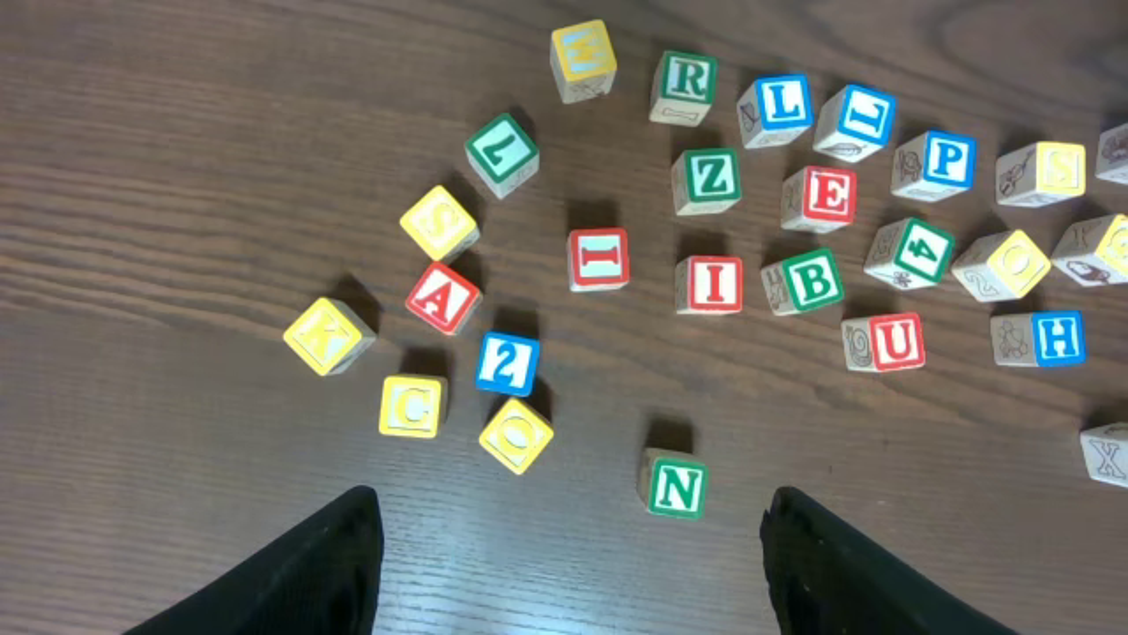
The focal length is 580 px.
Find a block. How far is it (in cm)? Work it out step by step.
Position in the image: (326, 336)
Edge pixels: (304, 361), (353, 312)
Apparent size = √((353 - 304)² + (361 - 312)²) = 69 px
Physical size ≈ 3.5 cm
Distance = focal length · physical size / apparent size = 580 · 3.5 / 69 = 29.4 cm
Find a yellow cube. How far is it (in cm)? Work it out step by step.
Position in the image: (515, 438)
Edge pixels: (497, 459), (535, 412)
Apparent size = √((535 - 497)² + (459 - 412)²) = 60 px
Physical size ≈ 3.1 cm
Distance = focal length · physical size / apparent size = 580 · 3.1 / 60 = 30.0 cm
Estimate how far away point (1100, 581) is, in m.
0.35
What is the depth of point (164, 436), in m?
0.32
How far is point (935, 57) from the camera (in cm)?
36.1
